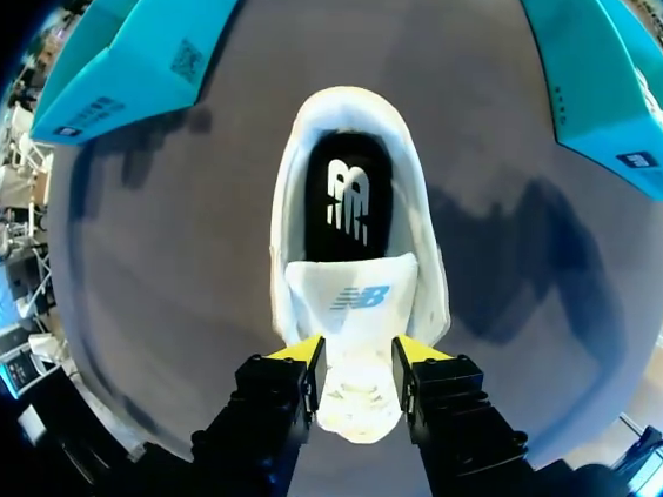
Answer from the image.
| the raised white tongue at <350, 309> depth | 11.7 cm |
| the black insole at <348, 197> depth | 16.8 cm |
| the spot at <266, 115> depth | 20.8 cm |
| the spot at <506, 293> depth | 20.3 cm |
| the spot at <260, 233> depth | 22.4 cm |
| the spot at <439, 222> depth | 20.3 cm |
